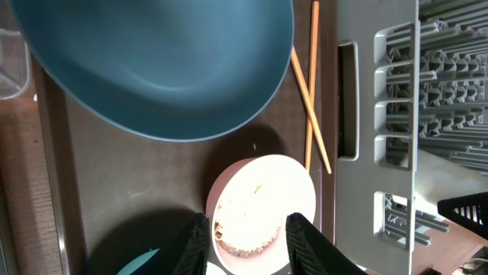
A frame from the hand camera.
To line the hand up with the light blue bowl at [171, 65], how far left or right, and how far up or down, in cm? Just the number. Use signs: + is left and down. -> 6.6, -3.3
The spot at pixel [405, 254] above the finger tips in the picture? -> No
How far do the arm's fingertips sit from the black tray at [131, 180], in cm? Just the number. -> 15.5
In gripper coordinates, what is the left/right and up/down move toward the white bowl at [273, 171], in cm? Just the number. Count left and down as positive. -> -3.0, 7.7
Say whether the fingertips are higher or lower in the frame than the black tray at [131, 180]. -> Lower
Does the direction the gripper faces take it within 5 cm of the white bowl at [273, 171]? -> No
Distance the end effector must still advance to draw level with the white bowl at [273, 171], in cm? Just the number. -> 15.2
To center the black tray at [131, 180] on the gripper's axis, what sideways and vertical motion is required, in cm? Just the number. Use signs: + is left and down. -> 9.9, 5.6
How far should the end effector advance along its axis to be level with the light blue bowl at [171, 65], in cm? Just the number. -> 15.7
